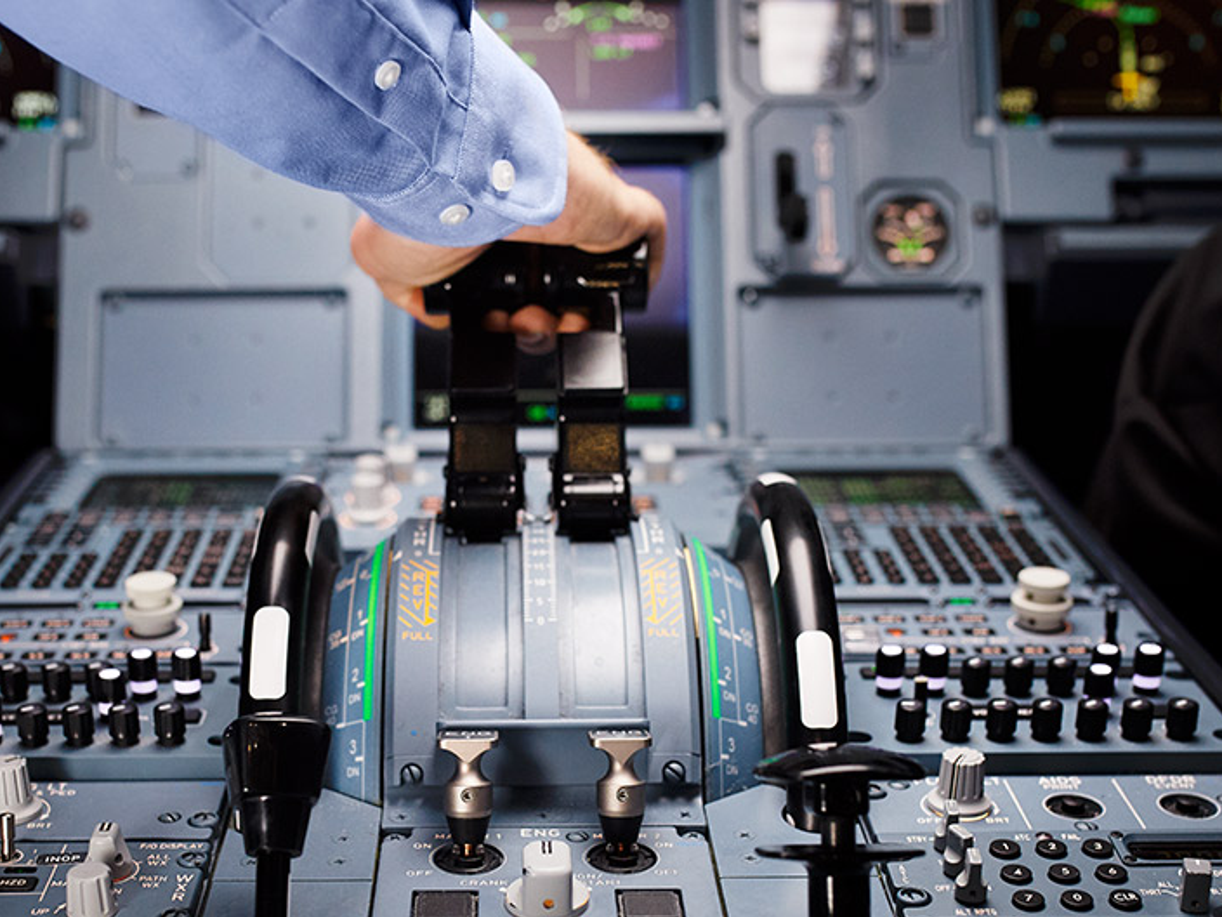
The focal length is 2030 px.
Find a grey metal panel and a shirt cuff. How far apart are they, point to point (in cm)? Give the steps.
Grey metal panel: at (865, 367), depth ~ 120.9 cm
Shirt cuff: at (485, 157), depth ~ 74.5 cm
Offset in the image plane ~ 22.0 cm
Depth offset = 120.9 - 74.5 = 46.4 cm
Total distance = sqrt(offset in the image plane**2 + depth offset**2) = sqrt(22.0**2 + 46.4**2) = 51.4 cm
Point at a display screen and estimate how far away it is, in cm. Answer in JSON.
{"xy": [637, 327], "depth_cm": 122.3}
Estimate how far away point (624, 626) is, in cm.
82.0
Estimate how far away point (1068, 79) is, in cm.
127.1
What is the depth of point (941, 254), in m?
1.224
